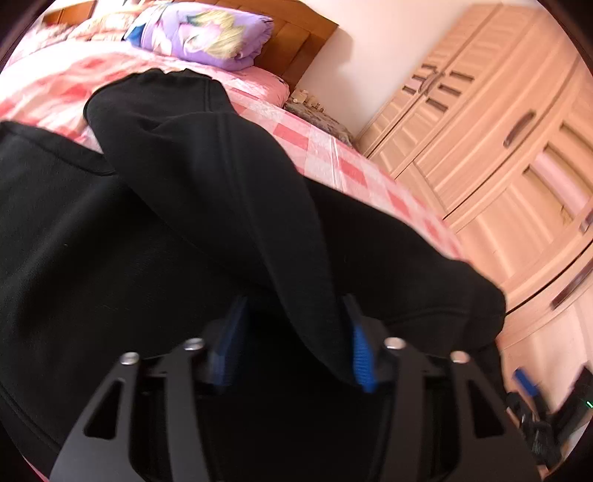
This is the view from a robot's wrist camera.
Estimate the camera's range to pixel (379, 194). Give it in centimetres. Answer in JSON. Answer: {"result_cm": 33.2}
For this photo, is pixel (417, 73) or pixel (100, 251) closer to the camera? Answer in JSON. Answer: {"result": "pixel (100, 251)"}
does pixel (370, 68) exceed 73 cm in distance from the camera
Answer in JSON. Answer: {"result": true}
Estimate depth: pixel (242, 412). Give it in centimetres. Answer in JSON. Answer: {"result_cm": 9.1}
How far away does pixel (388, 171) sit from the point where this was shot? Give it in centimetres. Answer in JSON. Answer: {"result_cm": 109.8}
